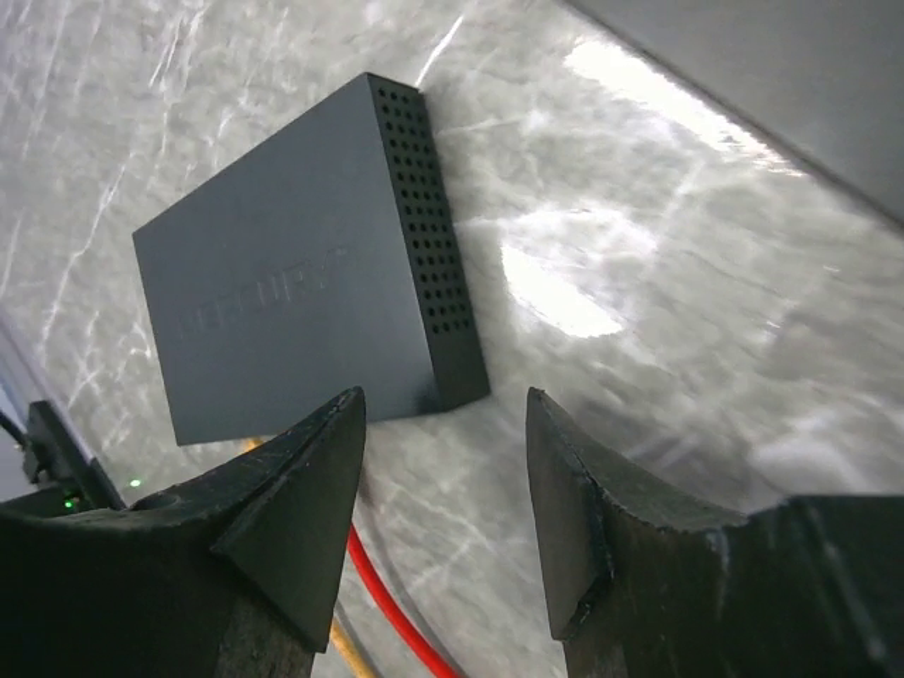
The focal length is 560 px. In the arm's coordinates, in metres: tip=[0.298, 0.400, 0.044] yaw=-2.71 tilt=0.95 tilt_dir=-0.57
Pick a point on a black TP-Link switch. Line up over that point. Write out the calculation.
Black TP-Link switch: pixel (302, 278)
Spot straight below the gripper: (469, 397)
Gap right in the picture ~ -0.061 m
Gap up in the picture ~ 0.033 m
Picture right, in the arm's axes = (cos(yaw), sin(yaw)) = (cos(-2.71), sin(-2.71)) = (-0.908, -0.418)
Picture up, in the arm's axes = (-sin(yaw), cos(yaw)) = (0.418, -0.908)
Move = gap right * picture right + gap up * picture up = -0.061 * (-0.908, -0.418) + 0.033 * (0.418, -0.908) = (0.069, -0.004) m
New position = tip + move = (0.298, 0.400) + (0.069, -0.004) = (0.367, 0.396) m
Length of the move = sqrt(0.069**2 + (-0.004)**2) = 0.069 m
Already lined up (within 0.02 m)? 0.069 >= 0.02, so no
